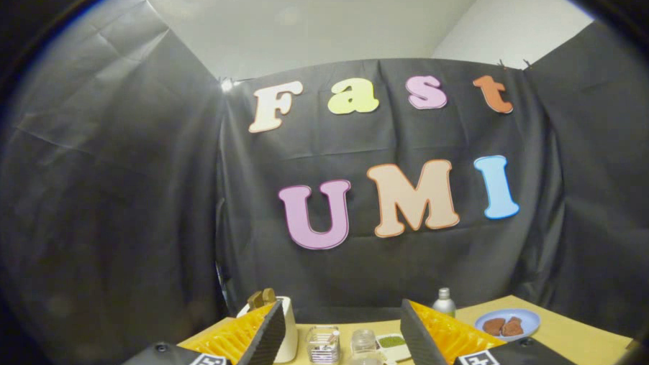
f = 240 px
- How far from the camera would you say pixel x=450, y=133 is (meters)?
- approx. 0.899 meters
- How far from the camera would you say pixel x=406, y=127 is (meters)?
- approx. 0.950 meters
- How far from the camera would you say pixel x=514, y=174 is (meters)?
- approx. 0.771 meters
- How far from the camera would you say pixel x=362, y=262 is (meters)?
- approx. 0.818 meters
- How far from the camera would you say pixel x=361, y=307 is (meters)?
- approx. 0.767 meters
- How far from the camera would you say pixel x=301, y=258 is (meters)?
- approx. 0.876 meters
